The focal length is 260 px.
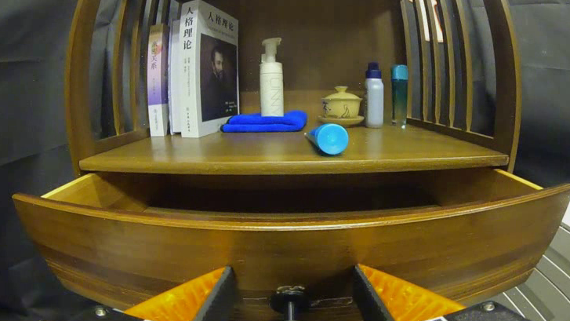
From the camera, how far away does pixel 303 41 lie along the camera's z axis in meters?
0.528

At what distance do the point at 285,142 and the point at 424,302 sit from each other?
272 mm

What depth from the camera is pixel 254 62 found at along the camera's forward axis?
0.541 metres

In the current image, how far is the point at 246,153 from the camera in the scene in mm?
275

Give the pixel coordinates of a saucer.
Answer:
(343, 121)

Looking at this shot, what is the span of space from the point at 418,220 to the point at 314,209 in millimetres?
258

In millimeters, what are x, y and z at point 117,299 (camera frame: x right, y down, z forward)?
(-143, 134, 149)

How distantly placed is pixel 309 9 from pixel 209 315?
644 mm

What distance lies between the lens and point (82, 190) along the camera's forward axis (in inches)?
9.23

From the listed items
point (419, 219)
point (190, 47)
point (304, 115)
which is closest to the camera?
point (419, 219)

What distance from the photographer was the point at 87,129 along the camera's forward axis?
10.08 inches

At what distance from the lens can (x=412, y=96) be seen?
0.498 metres

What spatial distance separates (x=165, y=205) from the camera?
396 millimetres

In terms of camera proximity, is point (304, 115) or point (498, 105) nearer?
point (498, 105)

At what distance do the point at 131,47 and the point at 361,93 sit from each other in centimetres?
49.0

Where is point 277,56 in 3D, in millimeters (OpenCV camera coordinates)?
(-17, -268, 538)

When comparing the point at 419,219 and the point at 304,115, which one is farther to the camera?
the point at 304,115

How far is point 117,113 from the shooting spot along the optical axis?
1.063ft
